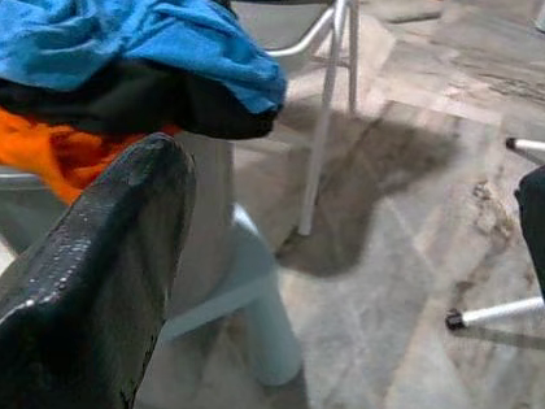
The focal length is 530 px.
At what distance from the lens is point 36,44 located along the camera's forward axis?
0.35 meters

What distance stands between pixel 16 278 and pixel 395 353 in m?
0.95

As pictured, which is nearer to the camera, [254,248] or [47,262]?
[47,262]

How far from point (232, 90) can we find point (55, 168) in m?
0.14

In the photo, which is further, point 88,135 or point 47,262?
point 88,135

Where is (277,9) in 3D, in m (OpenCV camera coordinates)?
(0.009, -0.356, 0.948)

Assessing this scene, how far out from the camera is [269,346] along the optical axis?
0.85 m

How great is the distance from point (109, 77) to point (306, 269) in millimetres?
743

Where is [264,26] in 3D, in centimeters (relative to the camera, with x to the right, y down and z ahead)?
(-1.4, -30.9, 90.6)

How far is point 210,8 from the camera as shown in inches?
17.55

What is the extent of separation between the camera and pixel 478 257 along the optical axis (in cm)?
106.7

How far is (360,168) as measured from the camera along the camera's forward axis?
1.25 metres

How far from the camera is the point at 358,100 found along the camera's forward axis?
142.6 centimetres

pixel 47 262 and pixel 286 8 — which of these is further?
pixel 286 8

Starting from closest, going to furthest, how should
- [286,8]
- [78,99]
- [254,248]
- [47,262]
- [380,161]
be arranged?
[47,262] → [78,99] → [254,248] → [286,8] → [380,161]

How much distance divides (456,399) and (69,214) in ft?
3.05

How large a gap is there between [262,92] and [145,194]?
14.65 inches

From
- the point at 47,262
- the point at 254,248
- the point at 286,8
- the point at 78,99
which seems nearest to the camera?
the point at 47,262

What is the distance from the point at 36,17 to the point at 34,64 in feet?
0.18

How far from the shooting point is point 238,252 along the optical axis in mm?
740

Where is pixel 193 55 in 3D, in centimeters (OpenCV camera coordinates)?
(-6.0, -11.4, 40.5)

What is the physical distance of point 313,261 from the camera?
1076 millimetres

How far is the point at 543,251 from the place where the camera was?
0.305 ft
